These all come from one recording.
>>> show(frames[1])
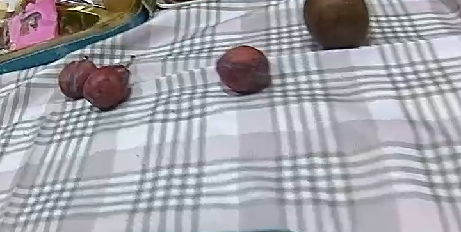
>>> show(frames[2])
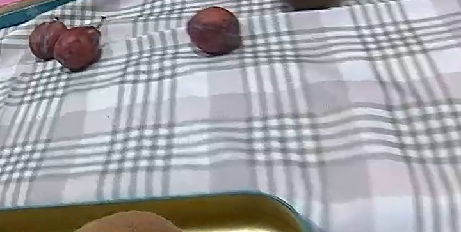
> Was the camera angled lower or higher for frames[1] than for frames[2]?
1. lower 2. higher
2
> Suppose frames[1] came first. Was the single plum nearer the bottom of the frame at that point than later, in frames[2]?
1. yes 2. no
1
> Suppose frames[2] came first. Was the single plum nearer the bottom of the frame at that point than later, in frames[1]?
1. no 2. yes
1
